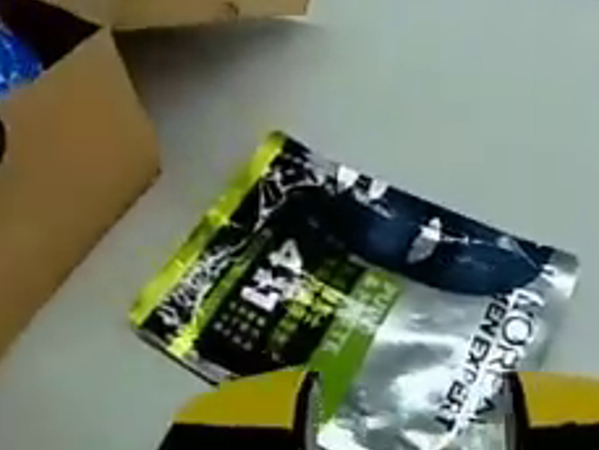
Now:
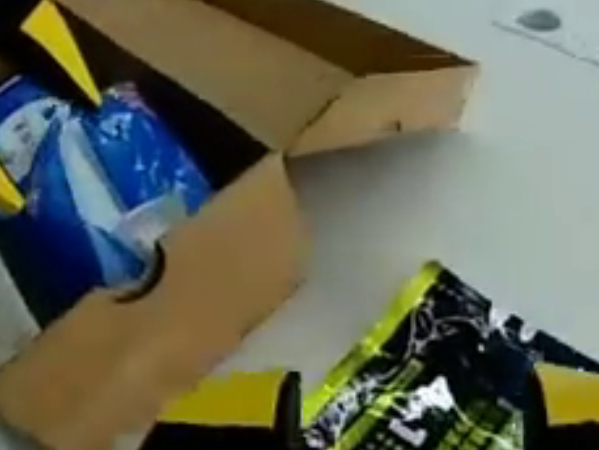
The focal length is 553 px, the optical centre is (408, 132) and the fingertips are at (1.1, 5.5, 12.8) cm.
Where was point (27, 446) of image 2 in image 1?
out of view
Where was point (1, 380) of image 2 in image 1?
out of view
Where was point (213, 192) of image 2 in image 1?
[46, 69]
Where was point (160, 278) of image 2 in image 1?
[3, 154]
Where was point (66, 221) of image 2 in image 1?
out of view
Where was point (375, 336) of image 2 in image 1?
[222, 207]
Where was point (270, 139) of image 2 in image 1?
[100, 18]
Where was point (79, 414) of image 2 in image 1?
out of view
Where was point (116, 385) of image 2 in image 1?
out of view
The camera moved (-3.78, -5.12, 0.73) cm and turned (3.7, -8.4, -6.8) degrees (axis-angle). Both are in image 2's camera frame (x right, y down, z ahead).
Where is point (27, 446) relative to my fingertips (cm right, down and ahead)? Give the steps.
In image 1: out of view, so can't triangulate
Depth ≈ 18.8 cm
Right of the camera ≈ -18.6 cm
Down from the camera ≈ 15.3 cm
Offset = (right, down, depth) − fingertips = (-18.6, 15.3, 18.8) − (1.1, 5.5, 12.8) = (-19.7, 9.8, 6.0) cm
Would the fingertips close on that exact spot? no
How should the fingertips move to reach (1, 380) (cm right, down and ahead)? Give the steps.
In image 1: out of view, so can't triangulate
Depth ≈ 13.3 cm
Right of the camera ≈ -13.6 cm
Down from the camera ≈ 8.3 cm
Offset = (right, down, depth) − fingertips = (-13.6, 8.3, 13.3) − (1.1, 5.5, 12.8) = (-14.7, 2.8, 0.5) cm
Would the fingertips close on that exact spot? no
